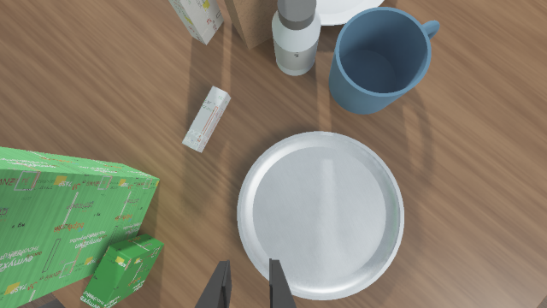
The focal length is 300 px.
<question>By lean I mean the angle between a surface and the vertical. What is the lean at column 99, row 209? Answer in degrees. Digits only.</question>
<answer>0</answer>
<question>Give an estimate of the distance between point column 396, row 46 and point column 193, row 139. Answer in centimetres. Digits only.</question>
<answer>21.8</answer>
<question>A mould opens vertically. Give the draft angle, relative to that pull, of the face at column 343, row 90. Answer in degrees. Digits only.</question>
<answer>2</answer>
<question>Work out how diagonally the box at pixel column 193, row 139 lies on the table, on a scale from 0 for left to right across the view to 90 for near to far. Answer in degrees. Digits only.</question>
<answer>63</answer>
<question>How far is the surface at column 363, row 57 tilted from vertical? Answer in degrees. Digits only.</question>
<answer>90</answer>
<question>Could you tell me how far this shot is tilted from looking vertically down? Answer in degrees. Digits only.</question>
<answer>7</answer>
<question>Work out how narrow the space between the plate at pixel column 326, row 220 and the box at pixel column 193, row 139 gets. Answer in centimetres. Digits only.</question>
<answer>5.6</answer>
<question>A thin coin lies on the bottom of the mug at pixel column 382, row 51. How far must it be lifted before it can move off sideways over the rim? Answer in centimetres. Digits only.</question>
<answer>6.8</answer>
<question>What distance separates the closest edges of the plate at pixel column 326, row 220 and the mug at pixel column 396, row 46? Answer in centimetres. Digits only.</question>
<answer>2.8</answer>
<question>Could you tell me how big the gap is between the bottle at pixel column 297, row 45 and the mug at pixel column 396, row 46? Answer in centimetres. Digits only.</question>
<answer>1.7</answer>
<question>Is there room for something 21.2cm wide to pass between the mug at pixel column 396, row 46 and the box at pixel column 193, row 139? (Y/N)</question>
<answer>N</answer>
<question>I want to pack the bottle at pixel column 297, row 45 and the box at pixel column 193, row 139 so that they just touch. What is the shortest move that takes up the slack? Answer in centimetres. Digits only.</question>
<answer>6.1</answer>
